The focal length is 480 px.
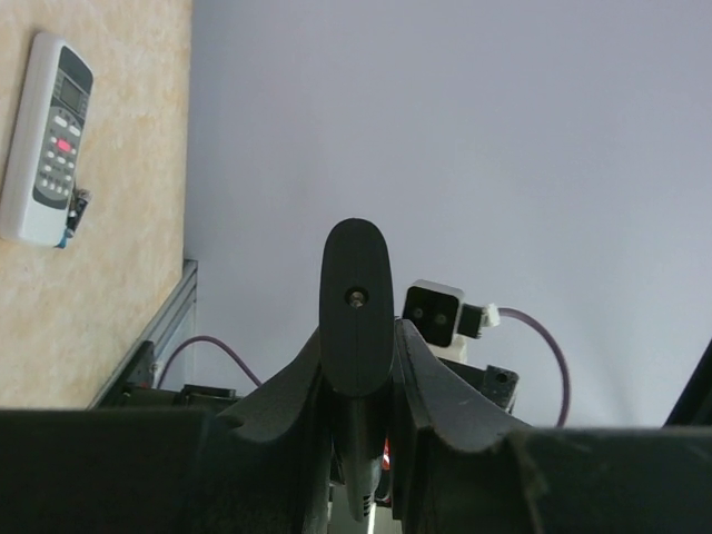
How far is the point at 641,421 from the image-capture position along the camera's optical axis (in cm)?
94.3

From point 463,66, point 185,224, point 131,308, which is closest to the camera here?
point 131,308

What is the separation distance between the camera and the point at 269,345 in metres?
0.865

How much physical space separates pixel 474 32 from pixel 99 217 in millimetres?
526

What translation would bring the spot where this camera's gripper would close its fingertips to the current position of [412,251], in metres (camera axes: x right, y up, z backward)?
(0.089, 0.044, -0.638)

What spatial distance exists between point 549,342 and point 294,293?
18.22 inches

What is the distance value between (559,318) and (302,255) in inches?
18.25

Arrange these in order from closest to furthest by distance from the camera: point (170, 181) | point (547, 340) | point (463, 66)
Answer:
point (170, 181) < point (463, 66) < point (547, 340)

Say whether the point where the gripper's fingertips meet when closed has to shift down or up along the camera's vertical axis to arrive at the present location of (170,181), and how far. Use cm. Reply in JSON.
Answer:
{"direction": "up", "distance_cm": 12.7}

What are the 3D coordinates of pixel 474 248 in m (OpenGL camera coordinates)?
(0.195, 0.030, -0.784)

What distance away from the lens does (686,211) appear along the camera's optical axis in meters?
0.757

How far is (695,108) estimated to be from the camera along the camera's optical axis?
27.20 inches

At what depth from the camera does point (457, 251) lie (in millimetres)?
787

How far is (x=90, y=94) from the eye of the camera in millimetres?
349

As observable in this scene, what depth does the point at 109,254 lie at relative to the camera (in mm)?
468

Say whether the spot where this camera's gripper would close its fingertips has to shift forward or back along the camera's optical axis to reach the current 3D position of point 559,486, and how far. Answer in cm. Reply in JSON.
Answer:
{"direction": "back", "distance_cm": 11.3}

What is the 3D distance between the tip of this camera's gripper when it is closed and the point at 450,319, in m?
0.214

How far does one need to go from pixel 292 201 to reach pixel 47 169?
45.3cm

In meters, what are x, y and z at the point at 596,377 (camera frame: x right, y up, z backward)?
(0.457, -0.210, -0.896)

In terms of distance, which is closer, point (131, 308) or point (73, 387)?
point (73, 387)

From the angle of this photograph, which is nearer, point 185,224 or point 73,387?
point 73,387

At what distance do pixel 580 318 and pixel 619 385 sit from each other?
0.184 metres

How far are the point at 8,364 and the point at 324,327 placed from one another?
1.109 ft

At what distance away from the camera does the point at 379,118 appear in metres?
0.698

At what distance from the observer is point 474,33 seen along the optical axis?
2.136 feet

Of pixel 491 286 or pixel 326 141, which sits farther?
pixel 491 286

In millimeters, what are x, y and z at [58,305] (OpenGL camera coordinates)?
(-237, -31, -385)
